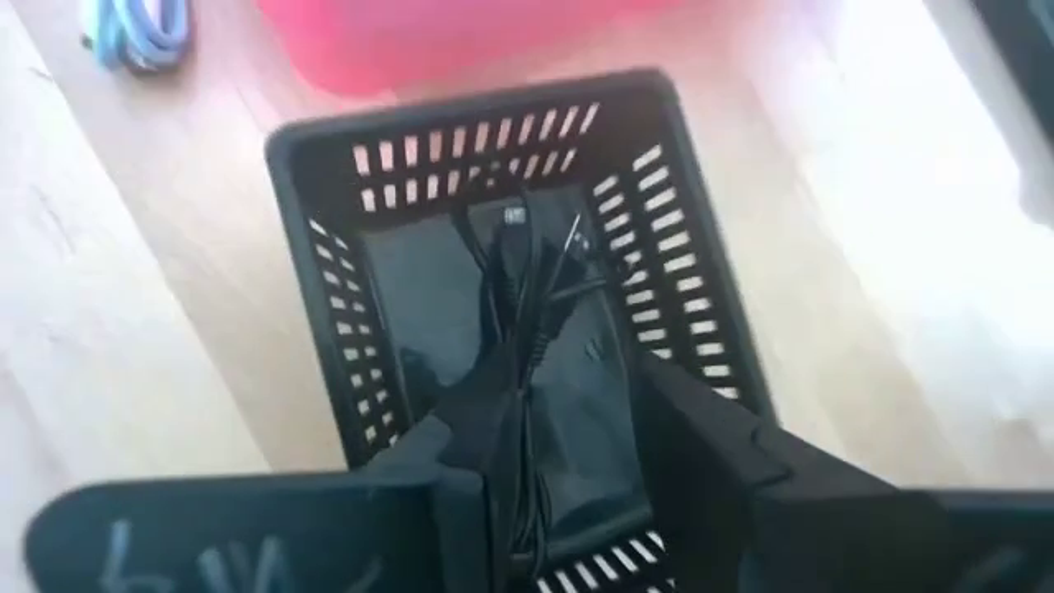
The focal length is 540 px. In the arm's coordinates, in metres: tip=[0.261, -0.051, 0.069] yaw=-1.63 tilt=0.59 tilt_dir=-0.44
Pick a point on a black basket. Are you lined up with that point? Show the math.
Black basket: at (513, 313)
Where the gripper would land: (502, 390)
Offset right in the picture ≈ 0.002 m
Offset up in the picture ≈ 0.025 m
Picture right, in the arm's axes = (cos(yaw), sin(yaw)) = (cos(-1.63), sin(-1.63)) = (-0.059, -0.998)
Picture up, in the arm's axes = (-sin(yaw), cos(yaw)) = (0.998, -0.059)
Move = offset right × picture right + offset up × picture up = 0.002 × (-0.059, -0.998) + 0.025 × (0.998, -0.059) = (0.025, -0.003) m
Target = tip + move = (0.261, -0.051) + (0.025, -0.003) = (0.286, -0.054) m
Distance to move = √(0.025² + (-0.003)²) = 0.025 m
Lined up (within 0.02 m)? 0.025 ≥ 0.02, so no
